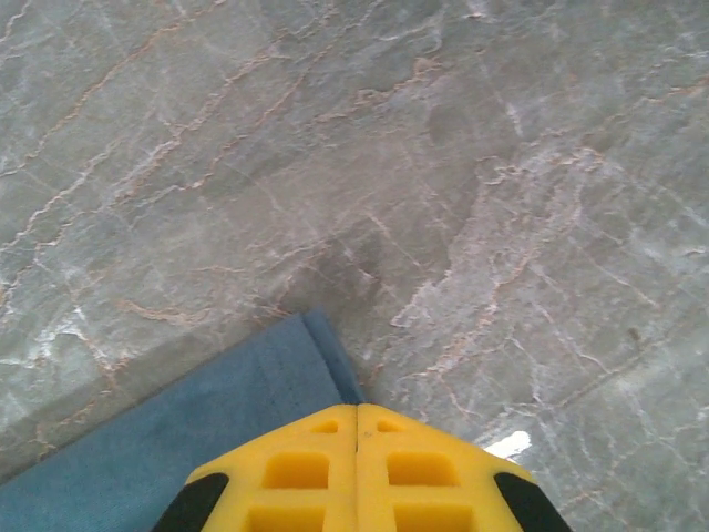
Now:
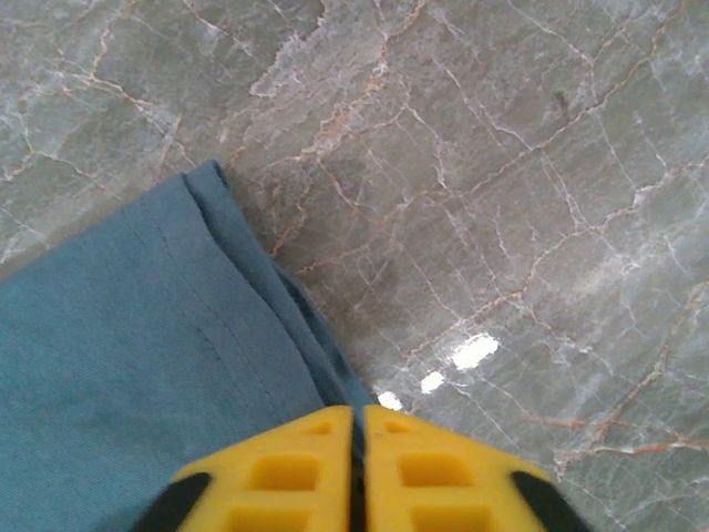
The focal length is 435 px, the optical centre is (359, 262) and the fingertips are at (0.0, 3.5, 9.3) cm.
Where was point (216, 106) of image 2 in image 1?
[365, 333]
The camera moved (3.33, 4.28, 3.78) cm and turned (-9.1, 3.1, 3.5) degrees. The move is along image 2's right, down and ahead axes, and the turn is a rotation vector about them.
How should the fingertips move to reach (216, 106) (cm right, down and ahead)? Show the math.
Same point in image 1: (365, 333)
Lens distortion: small
With the camera's turn undone = (365, 333) rotated by (9.1, -3.1, -3.5) degrees = (344, 264)
Disparity in y = 264 - 106 = 158 px
Pixels from centre = 264 - 262 = 2 px
Depth = (focal length * move down - pixels from centre * move ahead) / disparity = (435 * 4.28 - 2 * 3.78) / 158 = (1861.8 - 7.56) / 158 = 1854.24 / 158 = 11.7 cm
Right of the camera = (x - centre x) * depth / focal length = (216 - 359) * 11.7 / 435 = -3.8 cm
Down from the camera = (y - centre y) * depth / focal length = (106 - 262) * 11.7 / 435 = -4.2 cm
From the fingertips = (right, down, depth) - fingertips = (-3.8, -4.2, 11.7) - (0.0, 3.5, 9.3) = (-3.8, -7.7, 2.4) cm
Between the fingers? no
